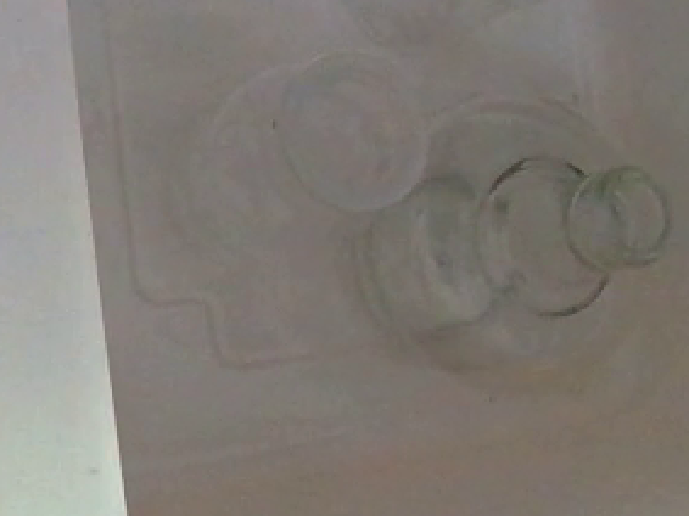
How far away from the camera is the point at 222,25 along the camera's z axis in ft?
0.892

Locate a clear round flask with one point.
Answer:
[549, 237]

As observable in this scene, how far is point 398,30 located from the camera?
0.295 meters

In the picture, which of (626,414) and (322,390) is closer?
(322,390)

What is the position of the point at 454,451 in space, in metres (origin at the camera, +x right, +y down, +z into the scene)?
(0.033, 0.058, 0.295)

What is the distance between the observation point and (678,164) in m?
0.301

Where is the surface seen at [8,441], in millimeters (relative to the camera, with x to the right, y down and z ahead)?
(-30, 16, 83)

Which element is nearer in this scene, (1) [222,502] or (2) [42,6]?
(2) [42,6]

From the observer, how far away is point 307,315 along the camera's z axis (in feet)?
0.910

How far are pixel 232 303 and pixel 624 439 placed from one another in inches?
5.34

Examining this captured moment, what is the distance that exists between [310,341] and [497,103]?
9.9 cm

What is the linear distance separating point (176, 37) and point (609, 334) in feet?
0.533

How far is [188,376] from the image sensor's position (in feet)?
0.859

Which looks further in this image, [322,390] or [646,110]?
[646,110]

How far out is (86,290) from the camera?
0.086 m

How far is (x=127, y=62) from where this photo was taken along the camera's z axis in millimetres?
259

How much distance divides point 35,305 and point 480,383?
0.229 metres

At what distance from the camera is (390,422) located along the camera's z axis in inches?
11.29
